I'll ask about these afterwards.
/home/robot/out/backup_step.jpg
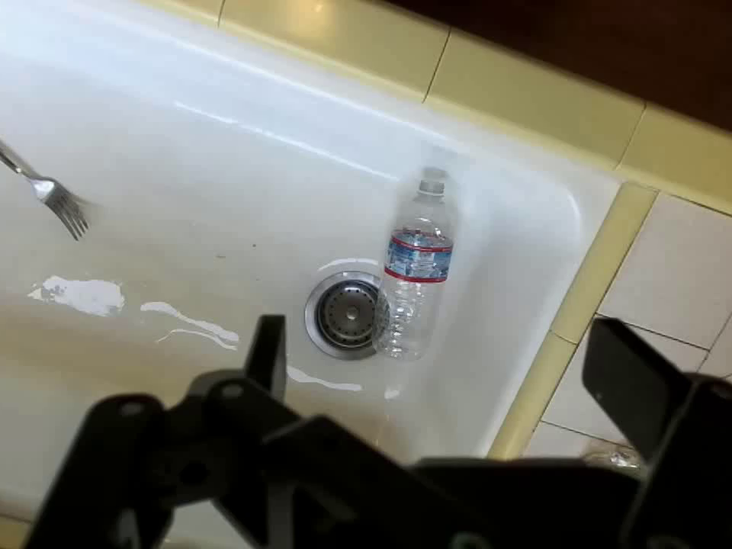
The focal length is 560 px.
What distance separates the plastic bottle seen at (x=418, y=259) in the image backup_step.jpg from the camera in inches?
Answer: 22.7
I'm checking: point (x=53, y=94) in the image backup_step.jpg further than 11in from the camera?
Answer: Yep.
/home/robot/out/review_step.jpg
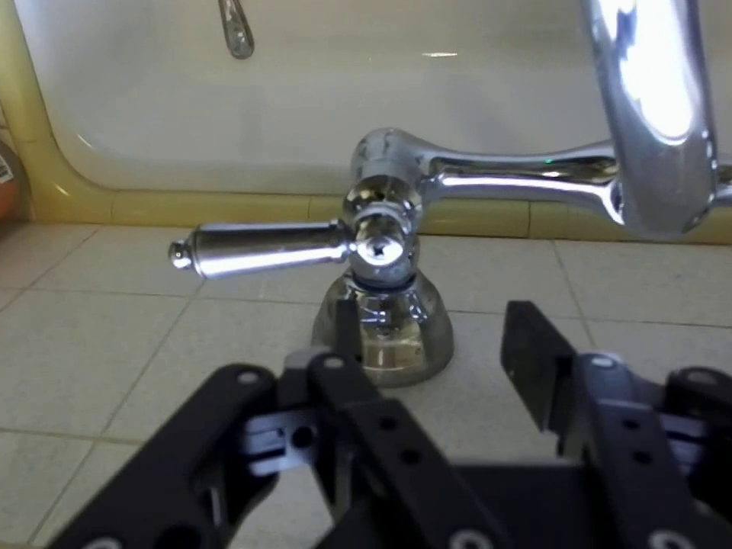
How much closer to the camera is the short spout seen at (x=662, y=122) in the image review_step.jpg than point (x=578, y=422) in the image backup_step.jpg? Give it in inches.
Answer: 13.7
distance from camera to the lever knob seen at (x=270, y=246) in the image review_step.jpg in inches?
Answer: 7.2
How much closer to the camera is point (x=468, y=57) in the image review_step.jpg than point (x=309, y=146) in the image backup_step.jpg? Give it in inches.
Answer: 3.5
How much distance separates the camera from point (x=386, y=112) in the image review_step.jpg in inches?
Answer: 19.4
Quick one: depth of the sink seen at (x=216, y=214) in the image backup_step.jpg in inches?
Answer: 23.6
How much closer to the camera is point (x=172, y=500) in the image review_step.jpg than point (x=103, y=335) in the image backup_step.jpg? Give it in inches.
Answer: 21.8
